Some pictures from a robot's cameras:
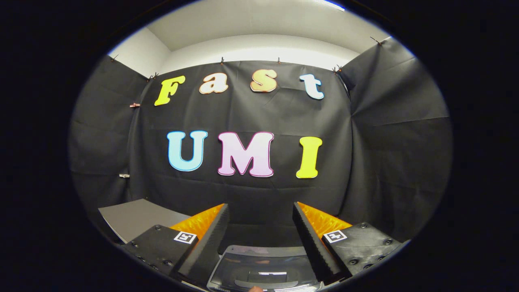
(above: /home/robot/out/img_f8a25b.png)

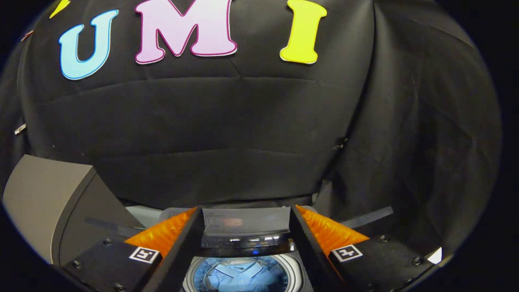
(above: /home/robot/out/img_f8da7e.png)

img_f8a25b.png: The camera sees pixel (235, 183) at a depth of 810 mm.
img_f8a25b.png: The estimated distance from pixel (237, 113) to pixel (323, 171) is 731 mm.
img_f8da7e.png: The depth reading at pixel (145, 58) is 434 mm.
